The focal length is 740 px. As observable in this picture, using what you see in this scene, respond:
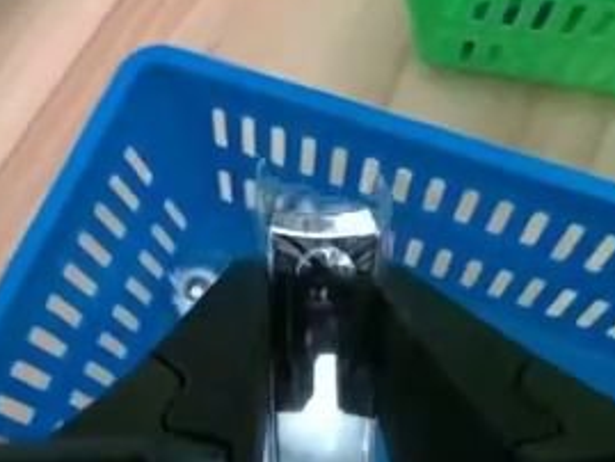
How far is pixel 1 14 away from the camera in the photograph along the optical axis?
0.225m

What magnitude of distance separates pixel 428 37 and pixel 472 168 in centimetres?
6.5

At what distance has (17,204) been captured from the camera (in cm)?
20.1

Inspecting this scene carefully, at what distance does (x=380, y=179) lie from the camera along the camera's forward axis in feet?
0.510

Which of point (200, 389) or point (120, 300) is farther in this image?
point (120, 300)

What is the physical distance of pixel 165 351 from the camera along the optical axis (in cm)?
7.8

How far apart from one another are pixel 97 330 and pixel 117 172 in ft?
0.119

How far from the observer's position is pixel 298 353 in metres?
0.097

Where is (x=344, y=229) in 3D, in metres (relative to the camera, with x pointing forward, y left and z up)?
(0.094, -0.004, 0.000)

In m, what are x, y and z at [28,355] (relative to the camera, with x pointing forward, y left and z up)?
(0.143, 0.055, -0.024)

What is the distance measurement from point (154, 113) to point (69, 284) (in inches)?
1.59

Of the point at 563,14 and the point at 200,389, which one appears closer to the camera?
the point at 200,389

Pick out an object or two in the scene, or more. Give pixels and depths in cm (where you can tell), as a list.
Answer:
- small clear-wrapped toiletry [321, 271]
- blue bin [547, 293]: 16.9 cm

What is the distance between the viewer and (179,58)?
150 mm

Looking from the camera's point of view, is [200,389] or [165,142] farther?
[165,142]

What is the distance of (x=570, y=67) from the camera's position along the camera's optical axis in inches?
7.69

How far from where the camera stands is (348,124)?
0.147m

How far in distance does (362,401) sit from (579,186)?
6.7cm
